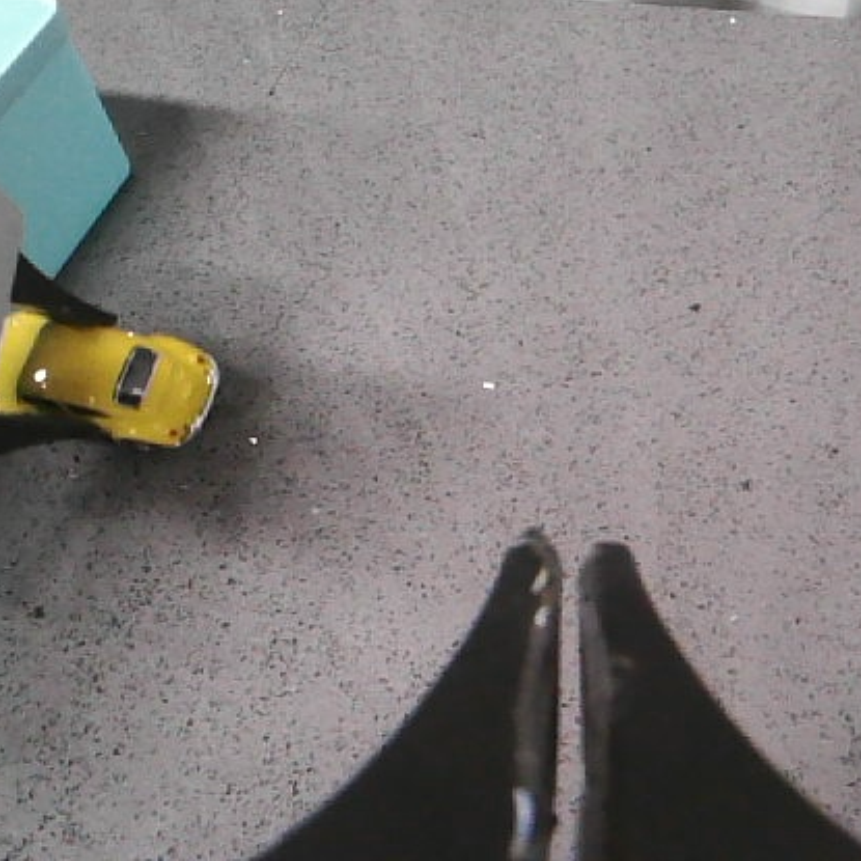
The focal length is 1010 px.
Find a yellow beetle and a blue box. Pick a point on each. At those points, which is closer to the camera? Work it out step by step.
Yellow beetle: at (133, 384), depth ≈ 40.5 cm
Blue box: at (28, 73), depth ≈ 46.0 cm
Comparison: 40.5 < 46.0
Closer to the camera: yellow beetle
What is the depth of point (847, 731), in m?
0.35
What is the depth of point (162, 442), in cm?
42.3
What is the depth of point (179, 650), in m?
0.39
